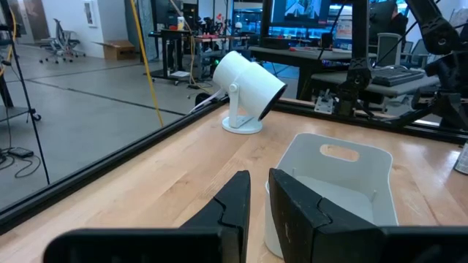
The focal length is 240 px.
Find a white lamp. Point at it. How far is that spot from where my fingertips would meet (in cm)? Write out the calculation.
Where the fingertips would meet: at (257, 175), depth ~ 11.0 cm
White lamp: at (245, 88), depth ~ 52.8 cm
Ahead = object depth - fingertip depth = 52.8 - 11.0 = 41.8 cm
Right of the fingertips ~ 1.1 cm
Down from the fingertips ~ -12.1 cm
Straight-line distance = sqrt(ahead**2 + right**2 + down**2) = sqrt(41.8**2 + 1.1**2 + (-12.1)**2) = 43.5 cm
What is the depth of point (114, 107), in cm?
282.5
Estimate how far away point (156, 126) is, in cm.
239.6
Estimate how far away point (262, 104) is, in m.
0.525
